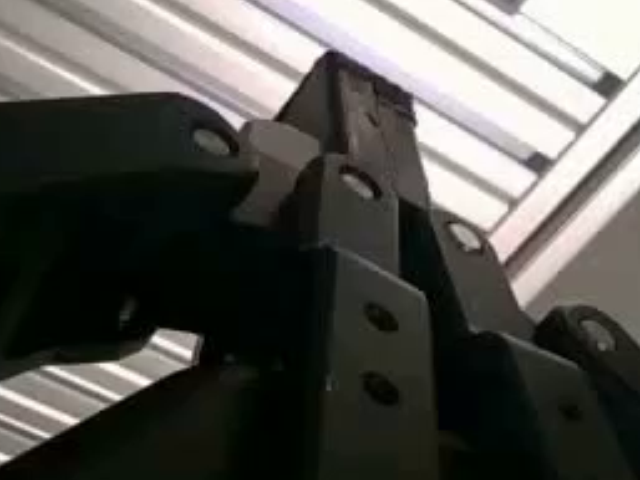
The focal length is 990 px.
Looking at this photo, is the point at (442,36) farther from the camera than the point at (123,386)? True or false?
False.
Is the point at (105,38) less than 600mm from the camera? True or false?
True.
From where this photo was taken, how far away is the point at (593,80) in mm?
355mm.
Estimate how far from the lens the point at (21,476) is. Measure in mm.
72mm.
